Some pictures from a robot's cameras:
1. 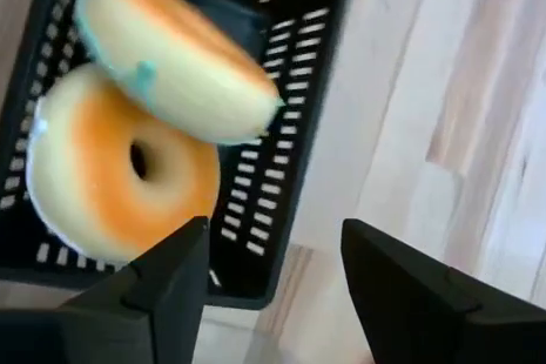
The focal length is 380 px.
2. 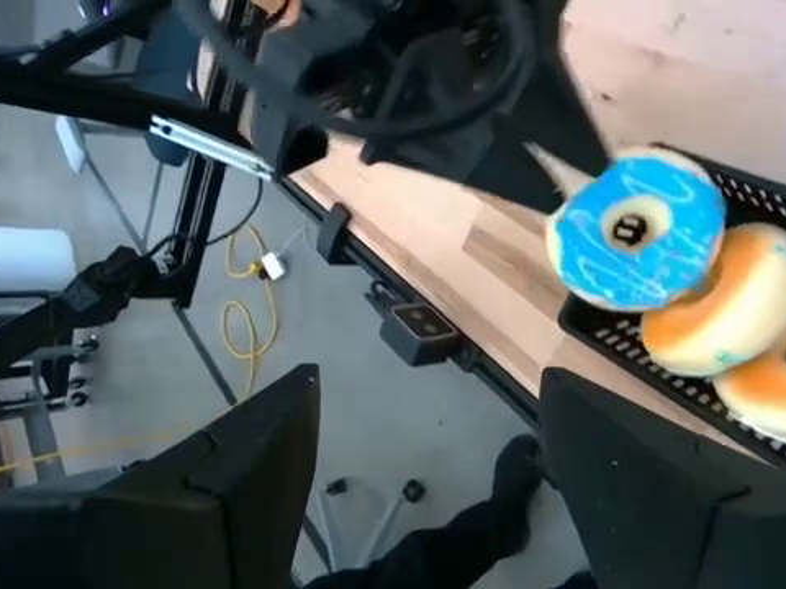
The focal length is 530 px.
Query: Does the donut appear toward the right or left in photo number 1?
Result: left
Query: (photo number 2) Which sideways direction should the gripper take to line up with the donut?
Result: right
